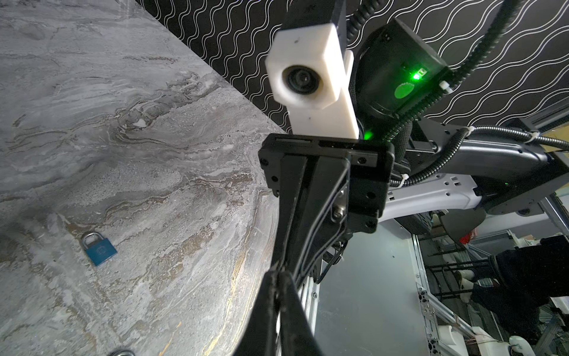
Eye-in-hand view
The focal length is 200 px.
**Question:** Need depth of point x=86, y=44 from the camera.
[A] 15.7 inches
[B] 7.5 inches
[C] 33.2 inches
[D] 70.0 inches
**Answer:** A

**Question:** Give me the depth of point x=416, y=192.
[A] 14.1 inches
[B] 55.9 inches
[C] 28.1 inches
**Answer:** A

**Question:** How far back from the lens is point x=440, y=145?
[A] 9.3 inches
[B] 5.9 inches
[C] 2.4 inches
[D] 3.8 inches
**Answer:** A

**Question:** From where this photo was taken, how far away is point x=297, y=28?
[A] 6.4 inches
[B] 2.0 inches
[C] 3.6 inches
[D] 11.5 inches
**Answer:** C

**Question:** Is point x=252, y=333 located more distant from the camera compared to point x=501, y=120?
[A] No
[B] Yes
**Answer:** A

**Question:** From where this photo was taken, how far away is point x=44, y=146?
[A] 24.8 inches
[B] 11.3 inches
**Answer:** B

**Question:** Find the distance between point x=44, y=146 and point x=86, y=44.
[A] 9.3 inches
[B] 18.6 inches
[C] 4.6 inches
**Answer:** A

